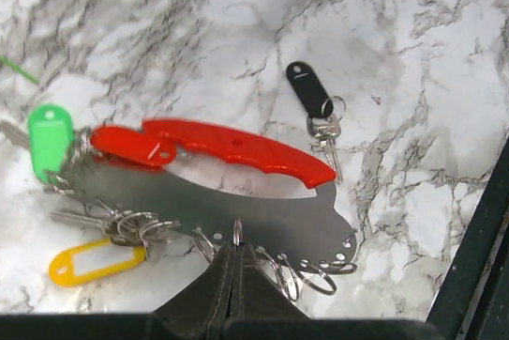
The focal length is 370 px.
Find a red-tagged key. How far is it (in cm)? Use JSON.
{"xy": [152, 151], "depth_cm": 18.9}
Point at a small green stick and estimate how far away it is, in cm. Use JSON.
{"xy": [2, 59], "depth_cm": 21.3}
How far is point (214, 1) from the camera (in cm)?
26.5
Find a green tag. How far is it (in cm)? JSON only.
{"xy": [50, 121], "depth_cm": 20.4}
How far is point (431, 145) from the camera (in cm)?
28.0
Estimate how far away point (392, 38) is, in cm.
30.2
